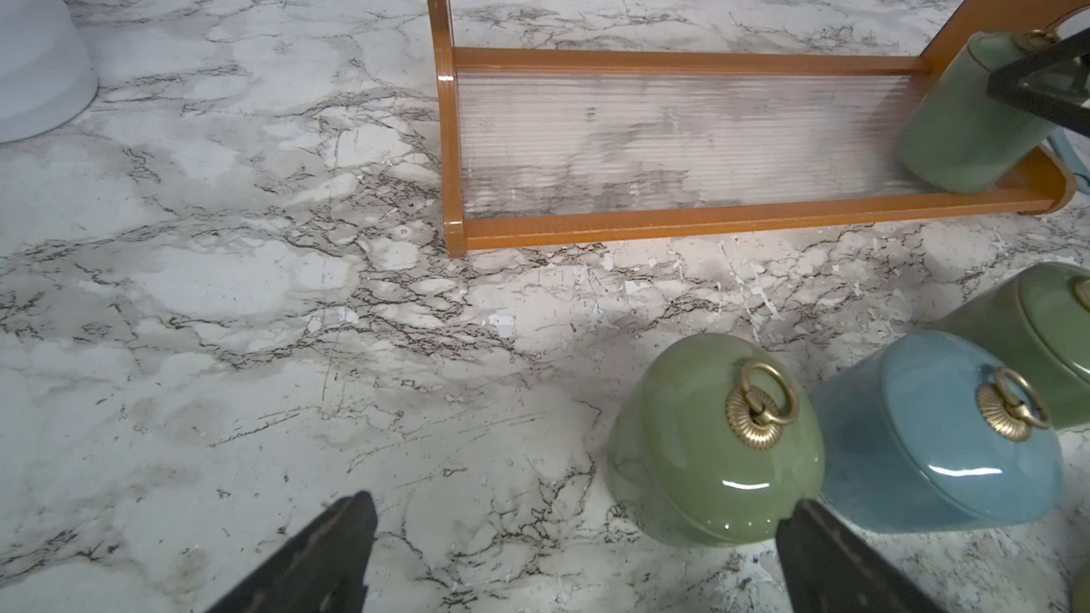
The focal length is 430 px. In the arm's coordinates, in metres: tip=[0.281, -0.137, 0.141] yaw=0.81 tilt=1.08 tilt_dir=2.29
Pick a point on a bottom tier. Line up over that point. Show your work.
Bottom tier: pixel (594, 157)
Spot straight below the gripper: (531, 555)
Error right in the image ≈ 0.037 m
Error up in the image ≈ 0.247 m
Image right, in the arm's axes = (cos(yaw), sin(yaw)) = (cos(0.81), sin(0.81)) = (0.689, 0.724)
Image up, in the arm's axes = (-sin(yaw), cos(yaw)) = (-0.724, 0.689)
Move = error right * image right + error up * image up = 0.037 * (0.689, 0.724) + 0.247 * (-0.724, 0.689) = (-0.153, 0.197) m
Target = tip + move = (0.281, -0.137) + (-0.153, 0.197) = (0.128, 0.060) m
Distance to move = sqrt((-0.153)^2 + 0.197^2) = 0.249 m
Lined up before moving (within 0.02 m)? 0.249 >= 0.02, so no
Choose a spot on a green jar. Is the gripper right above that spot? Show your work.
Green jar: pixel (714, 451)
Spot straight below the gripper: (531, 555)
Error right in the image ≈ 0.058 m
Error up in the image ≈ 0.025 m
Image right, in the arm's axes = (cos(yaw), sin(yaw)) = (cos(0.81), sin(0.81)) = (0.689, 0.724)
Image up, in the arm's axes = (-sin(yaw), cos(yaw)) = (-0.724, 0.689)
Move = error right * image right + error up * image up = 0.058 * (0.689, 0.724) + 0.025 * (-0.724, 0.689) = (0.022, 0.059) m
Target = tip + move = (0.281, -0.137) + (0.022, 0.059) = (0.303, -0.078) m
Distance to move = sqrt(0.022^2 + 0.059^2) = 0.063 m
Lined up (within 0.02 m)? 0.063 >= 0.02, so no
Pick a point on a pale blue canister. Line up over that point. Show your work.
Pale blue canister: pixel (941, 443)
Spot straight below the gripper: (531, 555)
Error right in the image ≈ 0.155 m
Error up in the image ≈ 0.030 m
Image right, in the arm's axes = (cos(yaw), sin(yaw)) = (cos(0.81), sin(0.81)) = (0.689, 0.724)
Image up, in the arm's axes = (-sin(yaw), cos(yaw)) = (-0.724, 0.689)
Move = error right * image right + error up * image up = 0.155 * (0.689, 0.724) + 0.030 * (-0.724, 0.689) = (0.085, 0.133) m
Target = tip + move = (0.281, -0.137) + (0.085, 0.133) = (0.366, -0.004) m
Distance to move = sqrt(0.085^2 + 0.133^2) = 0.158 m
Lined up before moving (within 0.02 m)? 0.158 >= 0.02, so no
